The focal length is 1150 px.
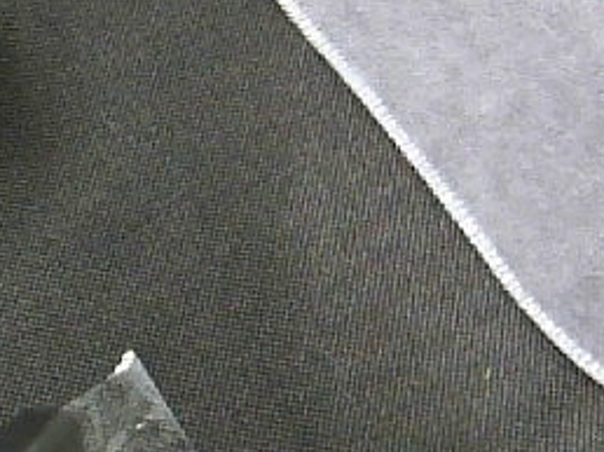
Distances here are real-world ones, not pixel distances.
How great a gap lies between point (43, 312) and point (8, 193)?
4.8 centimetres

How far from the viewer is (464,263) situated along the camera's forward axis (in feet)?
1.205

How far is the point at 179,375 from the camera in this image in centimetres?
36.1

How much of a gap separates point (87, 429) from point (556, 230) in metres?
0.158

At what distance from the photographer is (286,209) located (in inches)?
15.09

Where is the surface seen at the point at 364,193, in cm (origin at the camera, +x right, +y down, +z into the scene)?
(2.1, -1.1, 38.3)

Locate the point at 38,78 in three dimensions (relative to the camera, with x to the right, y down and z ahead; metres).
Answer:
(-0.095, -0.053, 0.419)

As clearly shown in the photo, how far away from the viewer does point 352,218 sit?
1.244 ft

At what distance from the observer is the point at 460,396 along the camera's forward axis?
1.141 ft

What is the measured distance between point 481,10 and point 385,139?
0.204ft

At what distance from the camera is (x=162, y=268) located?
14.90 inches

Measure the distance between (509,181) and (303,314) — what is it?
0.266 feet

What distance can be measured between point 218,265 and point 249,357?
0.034 metres

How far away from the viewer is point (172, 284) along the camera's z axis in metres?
0.375

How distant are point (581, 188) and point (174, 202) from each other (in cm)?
13.5

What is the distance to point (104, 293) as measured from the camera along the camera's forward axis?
377mm

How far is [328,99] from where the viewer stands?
402 millimetres

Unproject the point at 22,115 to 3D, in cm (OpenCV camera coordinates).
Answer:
(-9.9, -3.9, 41.2)
